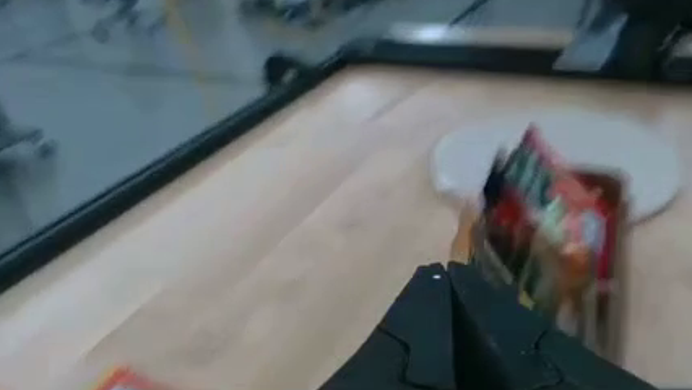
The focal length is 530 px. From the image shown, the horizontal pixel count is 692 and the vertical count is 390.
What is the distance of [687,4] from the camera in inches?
19.82

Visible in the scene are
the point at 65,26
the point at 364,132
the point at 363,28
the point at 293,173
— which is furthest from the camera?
the point at 65,26

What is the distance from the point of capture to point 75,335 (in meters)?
0.350

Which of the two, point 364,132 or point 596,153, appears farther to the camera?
point 364,132

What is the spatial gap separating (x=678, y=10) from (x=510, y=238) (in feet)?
1.395

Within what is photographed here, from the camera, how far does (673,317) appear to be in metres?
0.277

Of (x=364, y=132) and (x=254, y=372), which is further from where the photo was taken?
(x=364, y=132)

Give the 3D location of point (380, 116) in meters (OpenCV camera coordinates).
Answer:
(0.038, -0.084, 0.561)

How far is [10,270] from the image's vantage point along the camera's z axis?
40.2 cm

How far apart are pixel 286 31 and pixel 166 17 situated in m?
1.591

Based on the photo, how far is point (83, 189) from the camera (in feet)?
7.880

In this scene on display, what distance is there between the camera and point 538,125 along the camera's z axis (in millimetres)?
479

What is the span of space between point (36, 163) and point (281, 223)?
2736 millimetres

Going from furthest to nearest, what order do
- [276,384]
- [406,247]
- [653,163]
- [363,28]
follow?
[363,28] → [653,163] → [406,247] → [276,384]

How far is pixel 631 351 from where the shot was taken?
0.264 meters

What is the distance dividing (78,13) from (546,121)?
557.2cm

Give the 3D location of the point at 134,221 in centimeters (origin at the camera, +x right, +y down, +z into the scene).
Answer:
(-17.6, 2.2, 45.6)

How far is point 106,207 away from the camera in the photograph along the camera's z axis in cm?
45.9

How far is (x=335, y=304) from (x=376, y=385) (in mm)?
278

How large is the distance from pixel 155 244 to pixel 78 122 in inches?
119.72

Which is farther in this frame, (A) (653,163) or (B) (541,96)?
(B) (541,96)

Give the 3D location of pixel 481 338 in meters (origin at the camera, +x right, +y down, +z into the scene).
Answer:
(0.019, 0.020, 0.073)

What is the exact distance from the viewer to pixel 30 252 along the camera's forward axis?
413 mm
